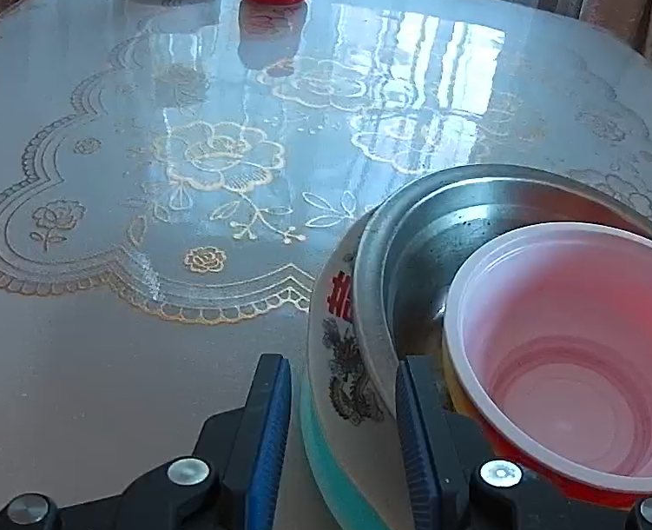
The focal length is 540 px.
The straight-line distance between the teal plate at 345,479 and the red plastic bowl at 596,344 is 11.0 cm.
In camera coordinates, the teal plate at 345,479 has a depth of 14.8 cm.
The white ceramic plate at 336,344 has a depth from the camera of 16.1 cm.
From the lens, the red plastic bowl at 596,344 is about 18.5 cm away.
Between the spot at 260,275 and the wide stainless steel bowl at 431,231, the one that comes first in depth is the wide stainless steel bowl at 431,231.
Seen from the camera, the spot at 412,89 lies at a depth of 47.5 cm.
